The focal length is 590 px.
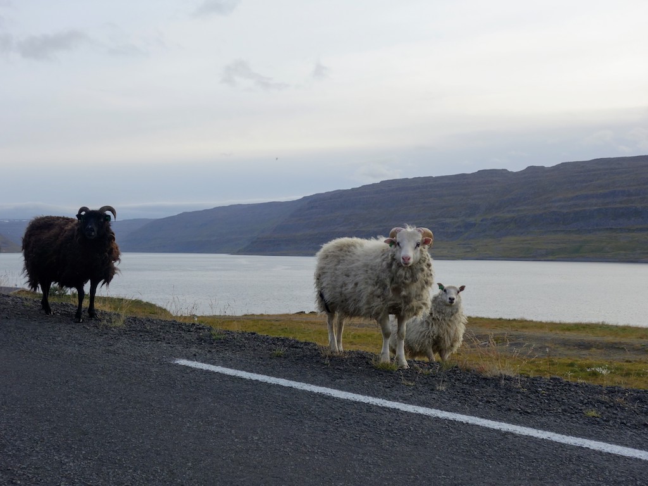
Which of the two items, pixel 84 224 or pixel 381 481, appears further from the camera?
pixel 84 224

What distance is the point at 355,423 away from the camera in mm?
5680

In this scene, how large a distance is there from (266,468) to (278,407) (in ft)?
5.23

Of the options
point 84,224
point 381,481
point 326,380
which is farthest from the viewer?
point 84,224

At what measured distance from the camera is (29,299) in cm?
1612

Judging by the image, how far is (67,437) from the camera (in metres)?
5.14

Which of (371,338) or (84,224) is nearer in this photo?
(84,224)

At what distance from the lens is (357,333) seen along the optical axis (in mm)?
31891

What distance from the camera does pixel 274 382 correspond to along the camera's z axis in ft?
23.6

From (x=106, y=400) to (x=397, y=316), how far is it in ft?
16.9

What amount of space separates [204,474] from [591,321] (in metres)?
45.4

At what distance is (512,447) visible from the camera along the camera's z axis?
514cm

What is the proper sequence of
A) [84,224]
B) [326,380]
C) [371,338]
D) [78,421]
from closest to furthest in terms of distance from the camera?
1. [78,421]
2. [326,380]
3. [84,224]
4. [371,338]

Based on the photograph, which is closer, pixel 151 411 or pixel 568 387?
pixel 151 411

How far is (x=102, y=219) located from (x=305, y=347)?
573 centimetres

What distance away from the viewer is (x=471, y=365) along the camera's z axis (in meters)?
9.53

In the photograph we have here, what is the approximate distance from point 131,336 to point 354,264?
4.15 meters

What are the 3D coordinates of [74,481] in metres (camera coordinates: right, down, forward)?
(-1.81, 1.73, 4.28)

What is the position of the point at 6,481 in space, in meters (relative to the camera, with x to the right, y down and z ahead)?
(-2.28, 1.71, 4.23)

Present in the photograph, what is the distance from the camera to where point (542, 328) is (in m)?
36.7

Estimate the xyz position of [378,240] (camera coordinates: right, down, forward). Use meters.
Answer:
(1.01, -0.04, 10.98)

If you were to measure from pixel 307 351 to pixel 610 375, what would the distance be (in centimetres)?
1358

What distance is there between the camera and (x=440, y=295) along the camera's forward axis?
15.9 meters
